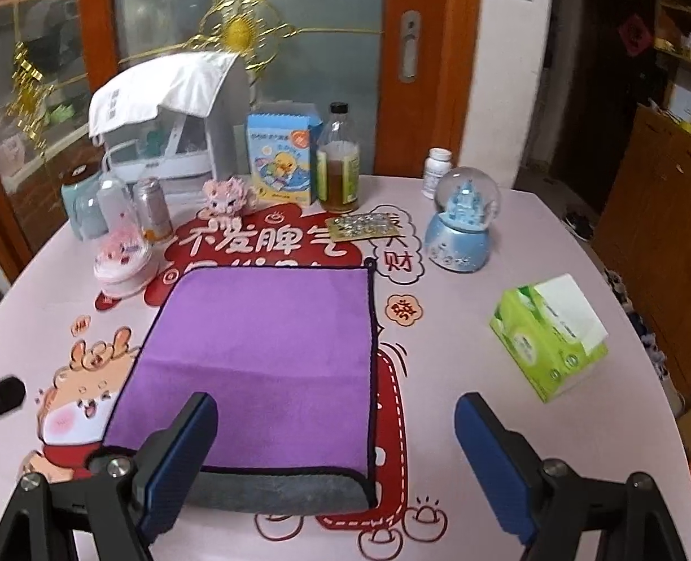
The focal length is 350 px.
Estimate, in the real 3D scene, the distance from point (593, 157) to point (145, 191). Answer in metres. Around 3.170 metres
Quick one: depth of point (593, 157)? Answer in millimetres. Around 2271 millimetres
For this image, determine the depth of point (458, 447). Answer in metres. Around 0.309 metres
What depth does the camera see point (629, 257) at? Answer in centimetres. Around 157.2 centimetres
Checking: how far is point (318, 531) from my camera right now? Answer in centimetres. Around 24.5 centimetres
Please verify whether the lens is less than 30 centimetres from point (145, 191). No
